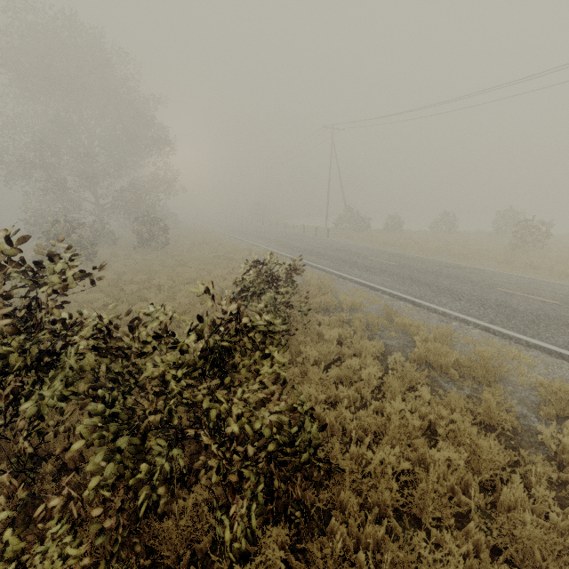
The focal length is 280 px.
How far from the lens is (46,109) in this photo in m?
26.1

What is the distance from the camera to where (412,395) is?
5730 mm

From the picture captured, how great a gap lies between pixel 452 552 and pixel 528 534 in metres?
0.84

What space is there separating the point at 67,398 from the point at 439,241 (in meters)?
26.2

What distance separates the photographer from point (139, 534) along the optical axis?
10.6 ft

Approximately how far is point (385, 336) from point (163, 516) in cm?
672

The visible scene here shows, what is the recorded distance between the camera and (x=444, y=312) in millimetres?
9750

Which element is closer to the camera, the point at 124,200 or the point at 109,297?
the point at 109,297

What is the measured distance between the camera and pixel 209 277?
14086 mm

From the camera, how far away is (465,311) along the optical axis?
962 cm

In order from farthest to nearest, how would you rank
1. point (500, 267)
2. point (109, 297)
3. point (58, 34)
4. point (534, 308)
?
point (58, 34) > point (500, 267) > point (109, 297) > point (534, 308)

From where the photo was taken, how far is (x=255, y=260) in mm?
7707

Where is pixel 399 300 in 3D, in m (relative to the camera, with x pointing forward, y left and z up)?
(11.17, -4.52, -0.65)

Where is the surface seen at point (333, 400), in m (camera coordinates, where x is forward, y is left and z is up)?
(5.93, -1.03, -2.42)

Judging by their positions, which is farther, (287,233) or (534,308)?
(287,233)

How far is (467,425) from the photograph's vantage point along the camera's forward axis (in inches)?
175

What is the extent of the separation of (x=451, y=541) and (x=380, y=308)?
781 cm

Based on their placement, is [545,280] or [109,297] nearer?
[109,297]

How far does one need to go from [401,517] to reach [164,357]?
378 cm

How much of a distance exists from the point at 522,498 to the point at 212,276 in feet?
43.7

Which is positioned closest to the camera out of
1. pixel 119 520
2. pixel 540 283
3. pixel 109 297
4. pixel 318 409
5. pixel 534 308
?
pixel 119 520

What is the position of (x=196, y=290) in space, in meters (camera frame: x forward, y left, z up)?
(3.53, 1.10, -0.07)

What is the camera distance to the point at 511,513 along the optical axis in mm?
3559
